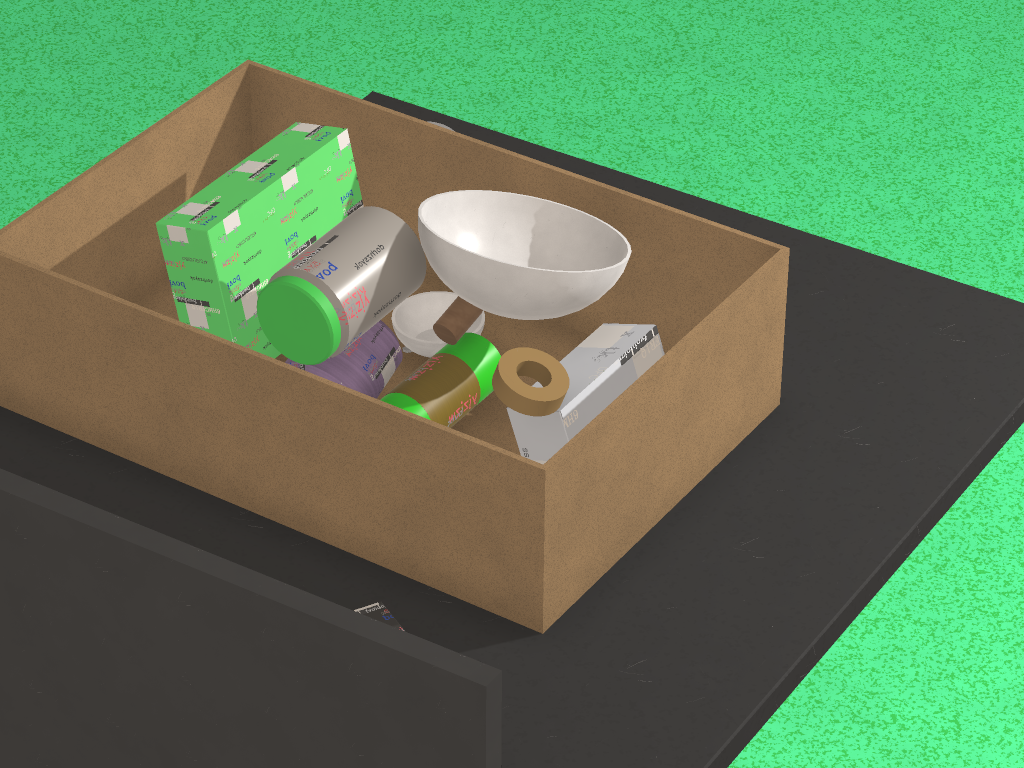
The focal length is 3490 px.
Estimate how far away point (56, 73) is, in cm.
503.7
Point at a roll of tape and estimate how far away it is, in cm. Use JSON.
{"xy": [525, 394], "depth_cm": 297.2}
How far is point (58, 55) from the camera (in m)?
5.080
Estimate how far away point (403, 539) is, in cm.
296.2
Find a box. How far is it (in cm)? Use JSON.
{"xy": [256, 228], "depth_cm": 317.3}
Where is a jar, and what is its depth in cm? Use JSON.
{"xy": [341, 285], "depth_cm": 301.1}
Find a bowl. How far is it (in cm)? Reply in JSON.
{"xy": [522, 243], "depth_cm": 318.6}
